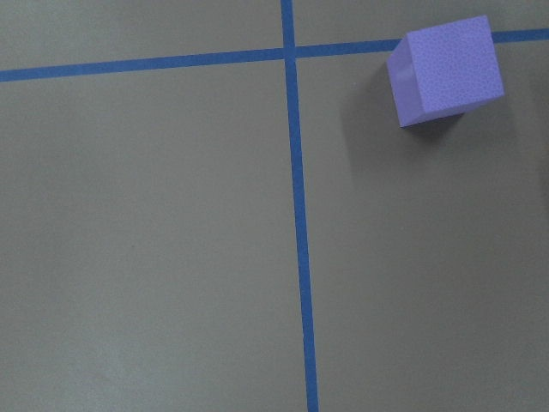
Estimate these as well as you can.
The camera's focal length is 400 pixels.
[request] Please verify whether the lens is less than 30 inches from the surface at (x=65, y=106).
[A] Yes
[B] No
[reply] A
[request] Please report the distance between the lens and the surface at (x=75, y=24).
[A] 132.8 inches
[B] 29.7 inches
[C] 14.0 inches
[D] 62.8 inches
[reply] C
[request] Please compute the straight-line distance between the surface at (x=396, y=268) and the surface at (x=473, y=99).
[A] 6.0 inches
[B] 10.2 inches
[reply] A
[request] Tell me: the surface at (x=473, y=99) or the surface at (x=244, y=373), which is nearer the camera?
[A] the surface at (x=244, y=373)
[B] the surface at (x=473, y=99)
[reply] B
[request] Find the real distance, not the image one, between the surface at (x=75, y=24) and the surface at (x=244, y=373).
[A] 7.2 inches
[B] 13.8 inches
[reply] B
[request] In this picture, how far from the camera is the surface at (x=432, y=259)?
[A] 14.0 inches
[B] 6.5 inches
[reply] A
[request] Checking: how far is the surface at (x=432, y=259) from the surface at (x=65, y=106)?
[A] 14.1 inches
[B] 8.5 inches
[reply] A
